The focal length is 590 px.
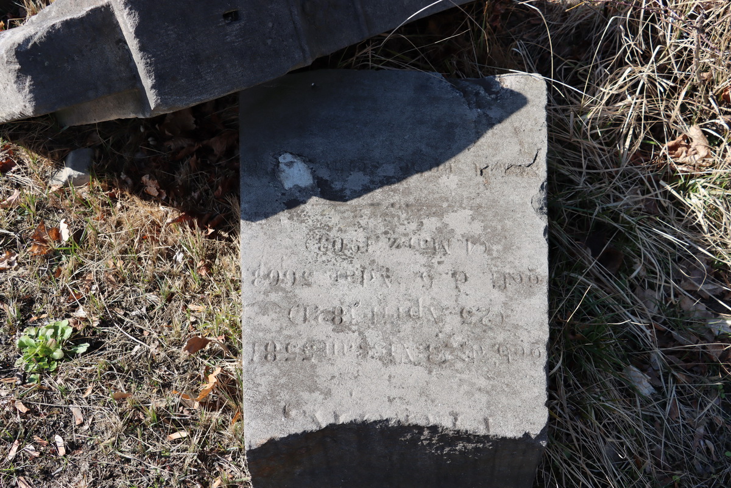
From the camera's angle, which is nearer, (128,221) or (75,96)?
(75,96)

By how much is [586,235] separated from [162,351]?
2116mm

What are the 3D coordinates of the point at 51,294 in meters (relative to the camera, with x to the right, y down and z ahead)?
(-1.47, 0.24, 2.76)

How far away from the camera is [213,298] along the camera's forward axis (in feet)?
9.03

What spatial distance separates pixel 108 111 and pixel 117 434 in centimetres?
138

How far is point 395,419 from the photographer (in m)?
2.10

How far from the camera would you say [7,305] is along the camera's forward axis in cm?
271

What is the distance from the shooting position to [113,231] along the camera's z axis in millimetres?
2877

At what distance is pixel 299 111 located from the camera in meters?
2.60

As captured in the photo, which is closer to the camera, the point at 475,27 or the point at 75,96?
the point at 75,96

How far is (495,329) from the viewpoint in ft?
7.40

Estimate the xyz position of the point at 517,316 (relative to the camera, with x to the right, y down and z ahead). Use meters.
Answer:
(0.59, 0.28, 2.28)

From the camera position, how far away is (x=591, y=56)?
3.23 meters

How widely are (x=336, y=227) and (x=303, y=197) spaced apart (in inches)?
7.8

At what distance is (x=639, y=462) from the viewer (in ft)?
8.45

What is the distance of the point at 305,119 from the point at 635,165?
1.76m

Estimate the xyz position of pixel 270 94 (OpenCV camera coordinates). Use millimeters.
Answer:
(-430, -671, 2652)

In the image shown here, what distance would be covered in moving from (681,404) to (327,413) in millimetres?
1709

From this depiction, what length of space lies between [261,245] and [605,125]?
1943 mm

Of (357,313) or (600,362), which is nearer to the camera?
(357,313)

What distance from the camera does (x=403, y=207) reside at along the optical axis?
245cm
